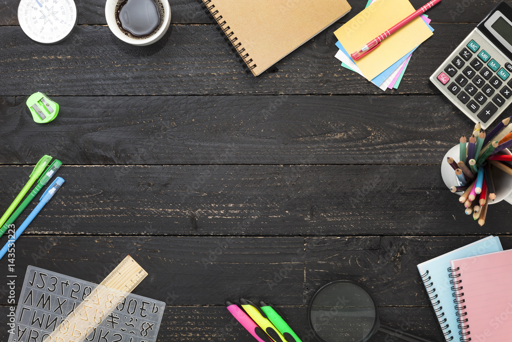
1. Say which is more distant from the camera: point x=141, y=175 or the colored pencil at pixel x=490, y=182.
Point x=141, y=175
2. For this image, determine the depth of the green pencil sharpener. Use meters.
About 0.535 m
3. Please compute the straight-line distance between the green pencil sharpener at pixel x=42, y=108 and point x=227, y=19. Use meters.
About 0.258 m
